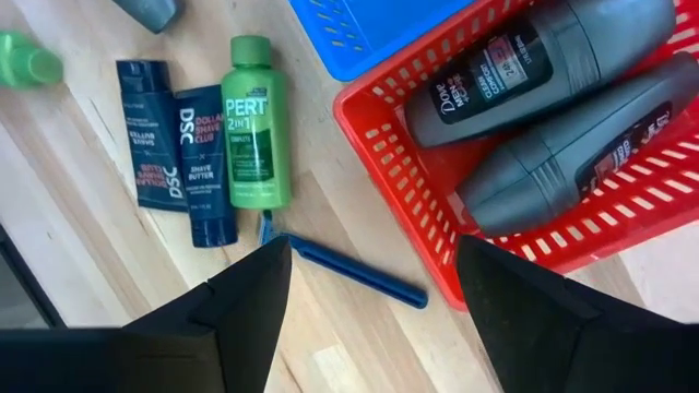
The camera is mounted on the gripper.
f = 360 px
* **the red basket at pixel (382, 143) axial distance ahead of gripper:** 7.7cm
